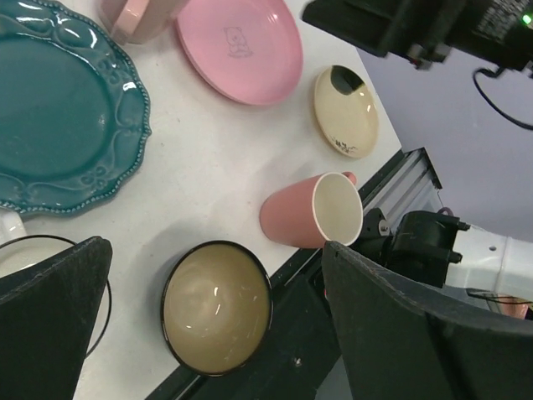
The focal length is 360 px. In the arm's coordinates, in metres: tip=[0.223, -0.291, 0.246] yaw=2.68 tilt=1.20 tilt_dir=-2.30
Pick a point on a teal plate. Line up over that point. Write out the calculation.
Teal plate: pixel (18, 100)
Going straight down, the gripper lands at: (82, 269)
Offset right in the image ≈ -0.073 m
Offset up in the image ≈ 0.146 m
Image right, in the arm's axes = (cos(yaw), sin(yaw)) = (cos(2.68), sin(2.68)) = (-0.895, 0.445)
Image up, in the arm's axes = (-sin(yaw), cos(yaw)) = (-0.445, -0.895)
Move = offset right × image right + offset up × image up = -0.073 × (-0.895, 0.445) + 0.146 × (-0.445, -0.895) = (0.000, -0.163) m
New position = tip + move = (0.223, -0.291) + (0.000, -0.163) = (0.223, -0.454) m
Length of the move = √(0.000² + (-0.163)²) = 0.163 m
Lined up to begin with (within 0.02 m)? 0.163 ≥ 0.02, so no
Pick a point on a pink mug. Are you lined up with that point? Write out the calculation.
Pink mug: pixel (311, 211)
Going straight down, the gripper lands at: (82, 269)
Offset right in the image ≈ 0.196 m
Offset up in the image ≈ 0.062 m
Image right, in the arm's axes = (cos(yaw), sin(yaw)) = (cos(2.68), sin(2.68)) = (-0.895, 0.445)
Image up, in the arm's axes = (-sin(yaw), cos(yaw)) = (-0.445, -0.895)
Move = offset right × image right + offset up × image up = 0.196 × (-0.895, 0.445) + 0.062 × (-0.445, -0.895) = (-0.203, 0.032) m
New position = tip + move = (0.223, -0.291) + (-0.203, 0.032) = (0.020, -0.259) m
Length of the move = √((-0.203)² + 0.032²) = 0.206 m
Lined up (within 0.02 m)? 0.206 ≥ 0.02, so no
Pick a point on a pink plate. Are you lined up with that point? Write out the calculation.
Pink plate: pixel (240, 38)
Going straight down, the gripper lands at: (82, 269)
Offset right in the image ≈ 0.168 m
Offset up in the image ≈ 0.310 m
Image right, in the arm's axes = (cos(yaw), sin(yaw)) = (cos(2.68), sin(2.68)) = (-0.895, 0.445)
Image up, in the arm's axes = (-sin(yaw), cos(yaw)) = (-0.445, -0.895)
Move = offset right × image right + offset up × image up = 0.168 × (-0.895, 0.445) + 0.310 × (-0.445, -0.895) = (-0.288, -0.203) m
New position = tip + move = (0.223, -0.291) + (-0.288, -0.203) = (-0.065, -0.494) m
Length of the move = √((-0.288)² + (-0.203)²) = 0.352 m
Lined up (within 0.02 m)? 0.352 ≥ 0.02, so no
